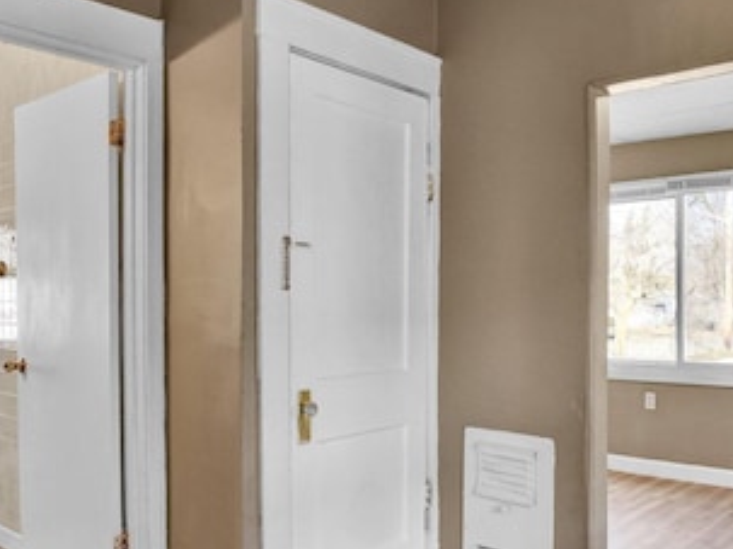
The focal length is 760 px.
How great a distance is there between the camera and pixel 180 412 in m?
2.72

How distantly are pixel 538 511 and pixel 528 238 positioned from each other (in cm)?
104

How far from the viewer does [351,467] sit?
2806 mm

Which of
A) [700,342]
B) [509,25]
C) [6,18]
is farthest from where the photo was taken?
[700,342]

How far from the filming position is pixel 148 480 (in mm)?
2754

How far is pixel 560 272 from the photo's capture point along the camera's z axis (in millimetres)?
2760

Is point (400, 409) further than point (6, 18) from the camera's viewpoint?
Yes

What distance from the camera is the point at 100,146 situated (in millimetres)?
2877

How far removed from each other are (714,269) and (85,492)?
407 cm

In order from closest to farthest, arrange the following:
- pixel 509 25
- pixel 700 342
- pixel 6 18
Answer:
pixel 6 18
pixel 509 25
pixel 700 342

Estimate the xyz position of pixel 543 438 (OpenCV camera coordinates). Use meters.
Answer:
(0.67, 0.62, 2.79)

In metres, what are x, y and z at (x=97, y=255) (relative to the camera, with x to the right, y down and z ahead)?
(-0.96, -0.06, 2.88)

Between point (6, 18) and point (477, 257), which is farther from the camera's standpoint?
point (477, 257)

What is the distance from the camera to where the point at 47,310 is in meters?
3.17

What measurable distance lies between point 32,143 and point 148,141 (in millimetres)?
791

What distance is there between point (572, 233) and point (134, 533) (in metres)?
1.91

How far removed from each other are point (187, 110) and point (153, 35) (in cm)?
32

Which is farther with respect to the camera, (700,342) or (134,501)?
(700,342)

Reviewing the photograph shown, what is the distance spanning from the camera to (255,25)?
253cm

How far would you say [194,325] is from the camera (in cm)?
266

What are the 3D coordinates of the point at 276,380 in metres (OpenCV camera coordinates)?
(-0.29, 0.36, 2.55)

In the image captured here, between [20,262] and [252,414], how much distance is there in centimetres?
150

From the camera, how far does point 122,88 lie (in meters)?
2.84
